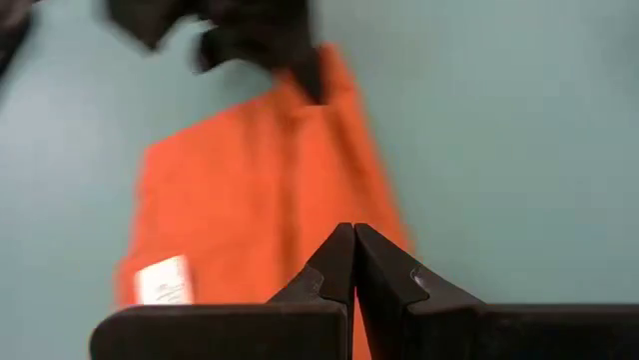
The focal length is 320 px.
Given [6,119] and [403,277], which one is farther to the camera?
[6,119]

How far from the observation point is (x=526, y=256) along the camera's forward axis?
0.173m

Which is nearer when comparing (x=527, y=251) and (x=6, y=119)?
(x=527, y=251)

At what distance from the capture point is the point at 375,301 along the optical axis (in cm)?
7.6

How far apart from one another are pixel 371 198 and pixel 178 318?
190 millimetres

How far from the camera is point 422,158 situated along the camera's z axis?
22.3cm

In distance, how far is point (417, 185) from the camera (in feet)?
0.703

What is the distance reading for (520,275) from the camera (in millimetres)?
170

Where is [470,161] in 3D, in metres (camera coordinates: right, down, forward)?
(0.097, -0.014, 0.211)

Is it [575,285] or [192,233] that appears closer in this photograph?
[575,285]

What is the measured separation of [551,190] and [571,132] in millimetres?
44

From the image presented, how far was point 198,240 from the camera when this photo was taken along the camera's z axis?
0.247m

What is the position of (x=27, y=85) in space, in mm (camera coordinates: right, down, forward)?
(-434, -143, 471)

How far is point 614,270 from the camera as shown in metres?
0.158

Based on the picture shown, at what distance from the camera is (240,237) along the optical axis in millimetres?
236

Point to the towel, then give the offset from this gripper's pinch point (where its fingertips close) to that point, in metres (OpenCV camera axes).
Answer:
[254, 190], offset (-0.063, -0.013, 0.143)

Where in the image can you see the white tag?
(164,282)

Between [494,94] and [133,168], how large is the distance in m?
0.327

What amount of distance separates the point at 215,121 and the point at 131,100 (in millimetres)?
146
